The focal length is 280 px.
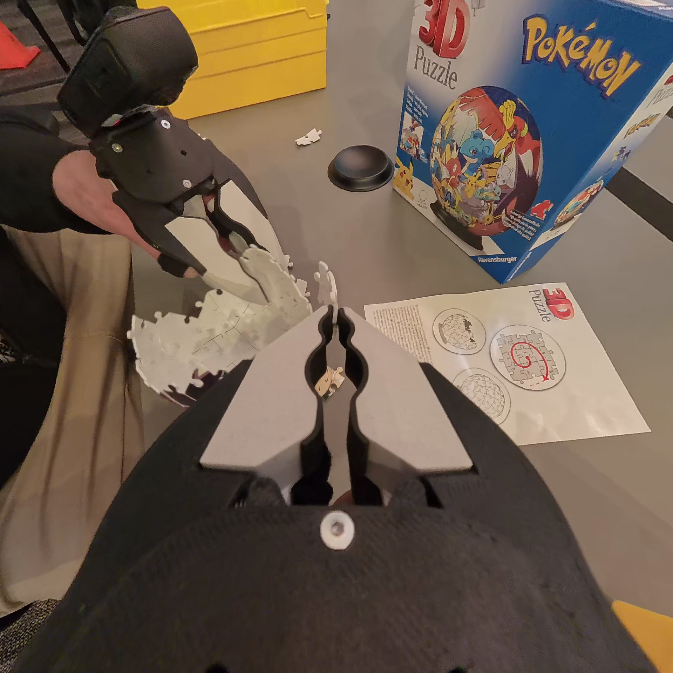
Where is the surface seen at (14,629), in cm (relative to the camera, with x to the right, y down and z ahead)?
(-85.4, 77.8, 75.0)

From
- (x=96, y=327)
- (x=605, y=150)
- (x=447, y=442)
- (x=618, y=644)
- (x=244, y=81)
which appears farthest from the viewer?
(x=244, y=81)

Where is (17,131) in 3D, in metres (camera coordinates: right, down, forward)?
(-0.252, -0.162, 0.223)

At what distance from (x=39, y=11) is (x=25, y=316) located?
14.742ft

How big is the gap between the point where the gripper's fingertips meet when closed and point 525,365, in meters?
0.204

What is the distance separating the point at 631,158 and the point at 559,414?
0.380 m

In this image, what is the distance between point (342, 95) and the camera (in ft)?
1.586

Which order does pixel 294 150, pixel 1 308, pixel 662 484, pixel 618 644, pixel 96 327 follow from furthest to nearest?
pixel 294 150 → pixel 96 327 → pixel 1 308 → pixel 662 484 → pixel 618 644

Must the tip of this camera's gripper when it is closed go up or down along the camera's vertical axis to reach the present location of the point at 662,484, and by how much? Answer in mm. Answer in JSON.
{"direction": "down", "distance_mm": 125}

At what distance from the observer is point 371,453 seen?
0.227ft

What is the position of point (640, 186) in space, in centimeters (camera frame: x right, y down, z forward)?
(37.2, -18.4, 34.5)

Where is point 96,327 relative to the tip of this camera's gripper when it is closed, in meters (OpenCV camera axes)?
(-0.275, 0.005, 0.170)

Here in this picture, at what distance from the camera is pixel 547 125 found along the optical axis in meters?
0.191

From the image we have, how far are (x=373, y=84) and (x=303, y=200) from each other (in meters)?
0.307

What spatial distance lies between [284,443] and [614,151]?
0.866 ft

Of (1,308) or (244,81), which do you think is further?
(244,81)

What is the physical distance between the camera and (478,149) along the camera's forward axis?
0.795 feet

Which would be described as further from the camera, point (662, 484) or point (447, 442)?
point (662, 484)

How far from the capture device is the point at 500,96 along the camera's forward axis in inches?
8.16

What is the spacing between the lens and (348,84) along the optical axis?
498mm

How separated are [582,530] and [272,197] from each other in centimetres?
45.3

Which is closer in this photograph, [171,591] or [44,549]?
[171,591]

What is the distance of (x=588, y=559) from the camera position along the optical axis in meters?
0.193

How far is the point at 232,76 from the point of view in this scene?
0.444 m

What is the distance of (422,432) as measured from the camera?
0.235 feet

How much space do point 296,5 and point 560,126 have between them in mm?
631

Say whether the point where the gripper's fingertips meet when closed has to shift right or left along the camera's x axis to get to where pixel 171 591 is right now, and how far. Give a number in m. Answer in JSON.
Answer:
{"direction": "left", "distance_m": 0.025}
